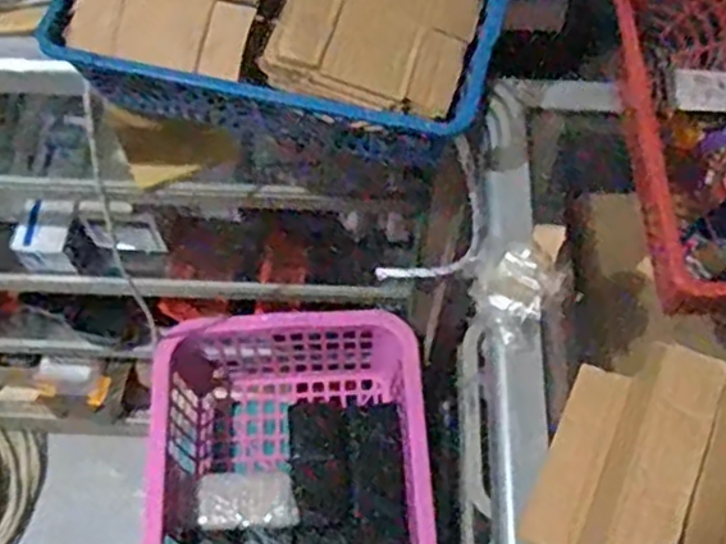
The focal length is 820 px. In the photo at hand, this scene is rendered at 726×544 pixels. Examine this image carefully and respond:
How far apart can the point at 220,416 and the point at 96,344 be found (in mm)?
335

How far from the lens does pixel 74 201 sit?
0.98m

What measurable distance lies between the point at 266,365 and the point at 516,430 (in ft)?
2.02

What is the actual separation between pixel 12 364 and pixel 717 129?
43.54 inches

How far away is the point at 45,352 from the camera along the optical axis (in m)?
1.28

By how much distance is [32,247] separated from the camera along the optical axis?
0.99 m

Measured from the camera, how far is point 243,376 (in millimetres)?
1061

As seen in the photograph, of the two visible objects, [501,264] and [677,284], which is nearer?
[677,284]

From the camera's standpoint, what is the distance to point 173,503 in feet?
3.22

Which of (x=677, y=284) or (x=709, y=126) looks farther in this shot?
(x=709, y=126)

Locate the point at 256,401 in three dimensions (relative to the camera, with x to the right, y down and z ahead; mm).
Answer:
(-138, 169, 1071)

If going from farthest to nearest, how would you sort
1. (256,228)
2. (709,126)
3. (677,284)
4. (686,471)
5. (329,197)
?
(256,228) > (329,197) > (709,126) > (677,284) > (686,471)

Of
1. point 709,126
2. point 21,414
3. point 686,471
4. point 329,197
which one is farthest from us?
point 21,414

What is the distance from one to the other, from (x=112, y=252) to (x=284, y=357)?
0.25m

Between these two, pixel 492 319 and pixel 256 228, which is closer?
pixel 492 319

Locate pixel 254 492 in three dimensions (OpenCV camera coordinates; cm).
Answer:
(-12.7, 25.9, 96.1)

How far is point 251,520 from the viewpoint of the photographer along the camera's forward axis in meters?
0.94

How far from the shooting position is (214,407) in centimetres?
105.3

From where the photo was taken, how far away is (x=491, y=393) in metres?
0.49

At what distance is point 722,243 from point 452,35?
225 millimetres

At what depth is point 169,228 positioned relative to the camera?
102.9 cm

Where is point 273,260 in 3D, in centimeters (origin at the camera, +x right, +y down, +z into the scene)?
(-12.2, -1.5, 113.4)
